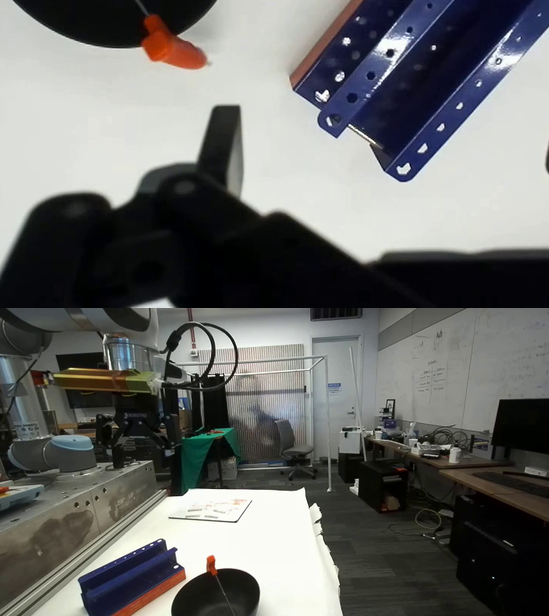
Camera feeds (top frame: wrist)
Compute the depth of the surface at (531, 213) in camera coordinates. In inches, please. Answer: Estimated at 22 inches.
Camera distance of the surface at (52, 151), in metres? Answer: Maybe 0.49 metres.
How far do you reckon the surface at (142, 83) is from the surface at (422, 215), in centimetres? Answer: approx 29 centimetres
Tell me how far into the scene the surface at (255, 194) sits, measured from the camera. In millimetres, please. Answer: It's about 524 millimetres away.
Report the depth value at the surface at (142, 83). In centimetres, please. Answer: Depth: 47 centimetres.
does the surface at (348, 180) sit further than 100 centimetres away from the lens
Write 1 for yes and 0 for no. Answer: 0
